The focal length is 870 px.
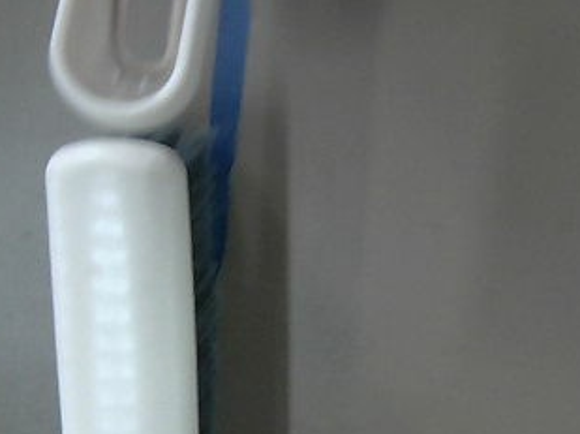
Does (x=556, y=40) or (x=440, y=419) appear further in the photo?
(x=440, y=419)

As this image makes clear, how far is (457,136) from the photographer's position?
0.28m

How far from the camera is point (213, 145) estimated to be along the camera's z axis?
0.926ft

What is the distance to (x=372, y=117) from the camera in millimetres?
276

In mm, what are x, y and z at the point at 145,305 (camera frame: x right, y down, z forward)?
(-38, 24, 234)

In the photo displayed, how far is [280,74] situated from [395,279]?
0.07 m

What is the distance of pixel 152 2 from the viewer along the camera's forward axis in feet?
0.91

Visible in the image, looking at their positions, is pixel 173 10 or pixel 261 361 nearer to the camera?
pixel 173 10

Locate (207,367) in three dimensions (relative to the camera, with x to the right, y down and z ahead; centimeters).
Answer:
(-2.7, 5.0, 29.2)

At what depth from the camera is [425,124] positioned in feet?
0.90

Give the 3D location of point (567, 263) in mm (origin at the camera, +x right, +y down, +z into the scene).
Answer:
(91, 15, 278)

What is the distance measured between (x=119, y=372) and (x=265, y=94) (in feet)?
0.32

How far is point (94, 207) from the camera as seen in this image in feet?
0.75

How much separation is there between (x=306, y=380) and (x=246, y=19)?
119 millimetres

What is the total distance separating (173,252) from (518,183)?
0.11m

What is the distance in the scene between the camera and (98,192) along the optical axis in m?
0.23

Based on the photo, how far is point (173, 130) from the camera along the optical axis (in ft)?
0.91

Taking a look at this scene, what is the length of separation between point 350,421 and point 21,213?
12.9cm

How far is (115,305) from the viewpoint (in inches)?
9.22

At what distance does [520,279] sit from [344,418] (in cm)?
7.6
